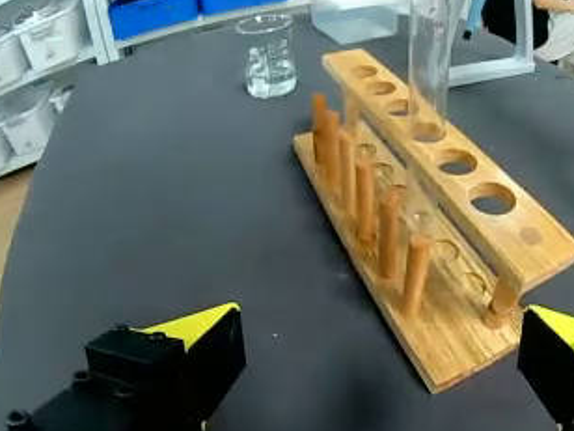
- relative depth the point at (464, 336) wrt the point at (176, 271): -88 mm
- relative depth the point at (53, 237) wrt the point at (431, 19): 174 mm
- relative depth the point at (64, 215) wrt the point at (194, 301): 89 mm
